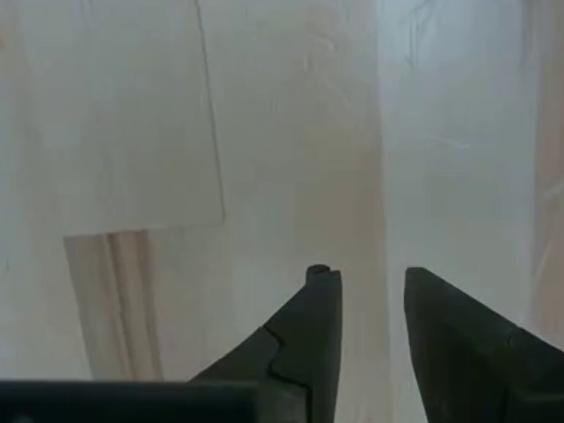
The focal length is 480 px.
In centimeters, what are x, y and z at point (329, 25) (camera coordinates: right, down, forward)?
(1.2, -4.7, 11.9)

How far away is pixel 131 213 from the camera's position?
0.431 feet

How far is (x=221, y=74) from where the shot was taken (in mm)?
122

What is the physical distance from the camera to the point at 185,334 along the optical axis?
0.140m

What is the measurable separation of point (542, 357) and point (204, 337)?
0.098m

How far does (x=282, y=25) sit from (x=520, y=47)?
0.206 ft

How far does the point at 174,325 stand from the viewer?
0.457ft

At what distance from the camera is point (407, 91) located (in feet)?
0.403

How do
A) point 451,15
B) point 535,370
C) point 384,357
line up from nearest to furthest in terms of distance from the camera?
point 535,370
point 451,15
point 384,357

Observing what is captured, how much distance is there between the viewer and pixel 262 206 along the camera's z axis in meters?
0.131

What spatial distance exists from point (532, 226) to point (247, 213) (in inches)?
3.22

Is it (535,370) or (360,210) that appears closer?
(535,370)

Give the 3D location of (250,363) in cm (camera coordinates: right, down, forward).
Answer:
(-0.4, 2.0, 6.4)

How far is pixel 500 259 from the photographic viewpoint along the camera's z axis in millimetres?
134

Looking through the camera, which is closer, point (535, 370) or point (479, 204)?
point (535, 370)

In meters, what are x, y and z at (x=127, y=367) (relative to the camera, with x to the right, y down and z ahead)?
(-0.044, 0.045, 0.143)

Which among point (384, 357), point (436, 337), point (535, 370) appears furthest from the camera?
point (384, 357)

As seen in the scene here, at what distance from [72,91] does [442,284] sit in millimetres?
100

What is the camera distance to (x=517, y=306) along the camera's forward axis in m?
0.138

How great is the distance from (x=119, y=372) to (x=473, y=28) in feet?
0.447

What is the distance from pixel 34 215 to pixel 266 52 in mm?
74

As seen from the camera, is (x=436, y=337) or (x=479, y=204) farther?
(x=479, y=204)

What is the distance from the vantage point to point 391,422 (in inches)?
5.81
